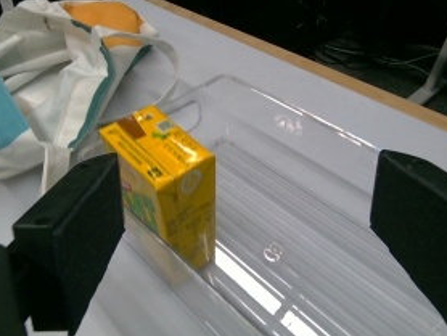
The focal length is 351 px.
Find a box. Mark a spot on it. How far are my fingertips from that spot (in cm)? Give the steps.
Where the fingertips would meet: at (245, 168), depth ~ 11.2 cm
Box: at (164, 179), depth ~ 18.3 cm
Forward = object depth - fingertip depth = 18.3 - 11.2 = 7.1 cm
Right of the fingertips ~ -3.7 cm
Down from the fingertips ~ 1.0 cm
Total distance = sqrt(forward**2 + right**2 + down**2) = sqrt(7.1**2 + (-3.7)**2 + 1.0**2) = 8.1 cm
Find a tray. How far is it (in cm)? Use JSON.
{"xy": [296, 197], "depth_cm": 32.3}
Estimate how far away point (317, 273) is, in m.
0.266
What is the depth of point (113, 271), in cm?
26.6
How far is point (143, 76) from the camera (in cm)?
47.7
